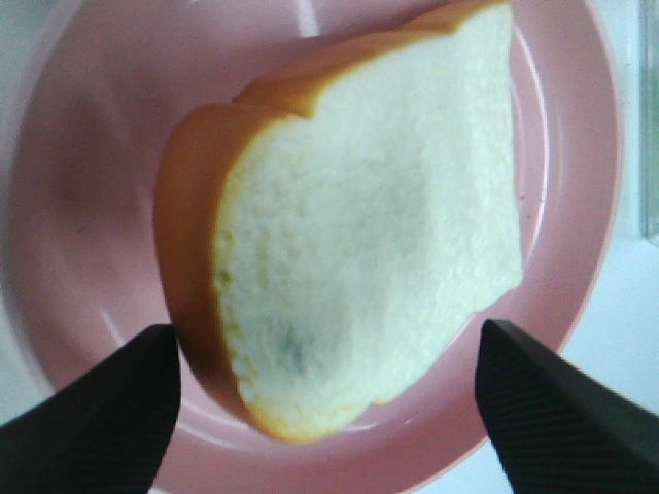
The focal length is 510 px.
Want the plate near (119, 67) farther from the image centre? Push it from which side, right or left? right
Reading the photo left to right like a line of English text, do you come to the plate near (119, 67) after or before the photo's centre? before
